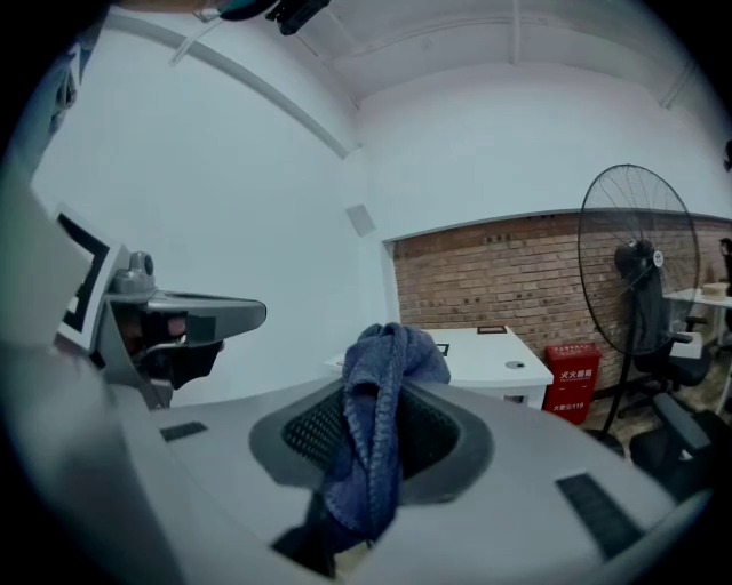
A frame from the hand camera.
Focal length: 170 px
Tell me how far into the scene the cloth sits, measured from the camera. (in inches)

3.1

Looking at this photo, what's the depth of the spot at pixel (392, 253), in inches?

54.4

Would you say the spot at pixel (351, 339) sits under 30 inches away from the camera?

no

